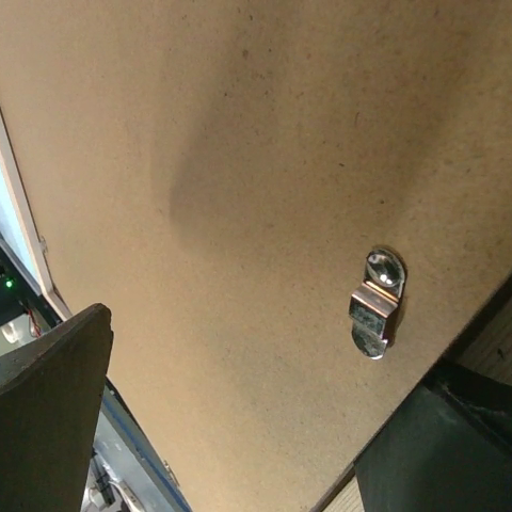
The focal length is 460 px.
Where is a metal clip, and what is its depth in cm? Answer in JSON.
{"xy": [374, 306], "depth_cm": 10.7}
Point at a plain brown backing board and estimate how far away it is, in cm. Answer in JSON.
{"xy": [252, 138], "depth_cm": 12.4}
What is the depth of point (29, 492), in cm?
8.5
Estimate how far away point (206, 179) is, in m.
0.151
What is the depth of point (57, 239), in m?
0.364
